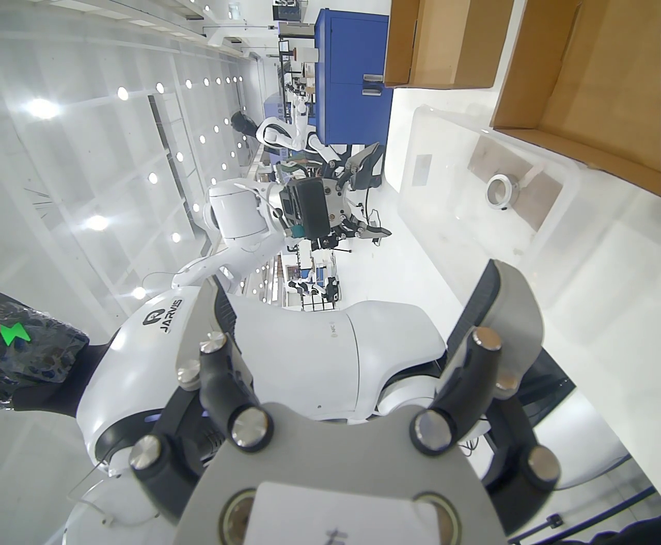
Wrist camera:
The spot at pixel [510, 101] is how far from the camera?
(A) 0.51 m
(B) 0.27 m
(B) 0.27 m
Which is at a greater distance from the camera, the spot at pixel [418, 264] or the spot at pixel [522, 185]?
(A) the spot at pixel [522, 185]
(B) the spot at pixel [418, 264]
(B) the spot at pixel [418, 264]
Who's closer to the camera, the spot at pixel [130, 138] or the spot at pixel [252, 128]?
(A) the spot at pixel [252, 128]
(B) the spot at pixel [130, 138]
(A) the spot at pixel [252, 128]
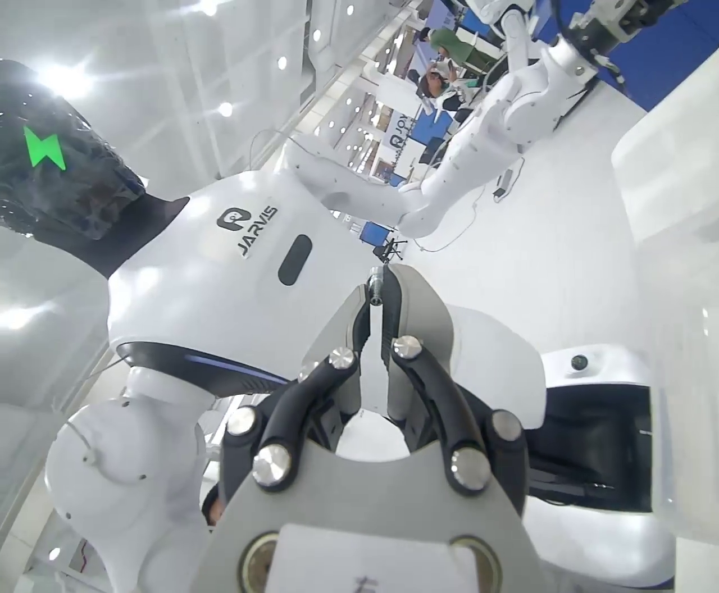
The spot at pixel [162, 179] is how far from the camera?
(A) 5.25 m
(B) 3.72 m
(B) 3.72 m
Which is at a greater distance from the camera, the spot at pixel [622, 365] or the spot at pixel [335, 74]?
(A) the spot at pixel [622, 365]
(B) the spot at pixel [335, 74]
(B) the spot at pixel [335, 74]
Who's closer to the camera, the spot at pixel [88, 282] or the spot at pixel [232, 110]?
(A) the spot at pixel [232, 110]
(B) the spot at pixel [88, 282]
(B) the spot at pixel [88, 282]
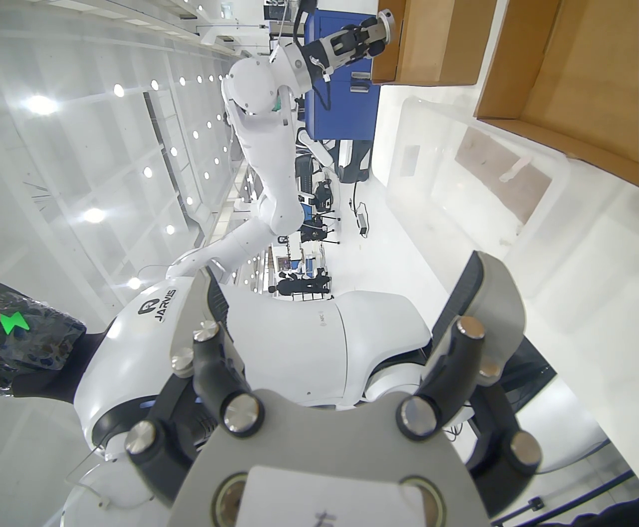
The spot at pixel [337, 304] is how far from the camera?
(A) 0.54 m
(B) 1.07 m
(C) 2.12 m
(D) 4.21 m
(A) 0.54 m
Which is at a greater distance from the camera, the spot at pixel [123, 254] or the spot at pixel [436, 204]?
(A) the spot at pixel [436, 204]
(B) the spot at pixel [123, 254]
(B) the spot at pixel [123, 254]
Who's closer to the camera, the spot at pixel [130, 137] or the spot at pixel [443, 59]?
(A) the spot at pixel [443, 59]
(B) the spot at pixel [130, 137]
(A) the spot at pixel [443, 59]
